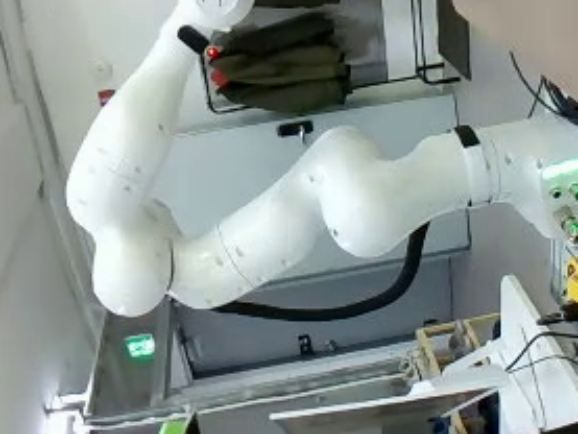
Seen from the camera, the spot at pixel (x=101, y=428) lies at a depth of 3.59 meters.
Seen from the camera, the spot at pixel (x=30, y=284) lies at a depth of 3.76 meters.
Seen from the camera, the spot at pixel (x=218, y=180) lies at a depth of 4.71 meters.
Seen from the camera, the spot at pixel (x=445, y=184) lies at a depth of 0.97 meters.
